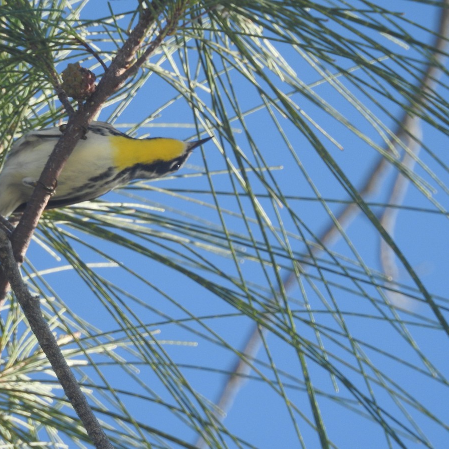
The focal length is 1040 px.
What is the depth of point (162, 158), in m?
0.574
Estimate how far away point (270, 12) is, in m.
0.376
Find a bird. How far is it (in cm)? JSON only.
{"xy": [83, 164], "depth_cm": 53.9}
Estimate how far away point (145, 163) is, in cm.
56.5
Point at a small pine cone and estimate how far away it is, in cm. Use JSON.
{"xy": [78, 82], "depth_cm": 41.9}
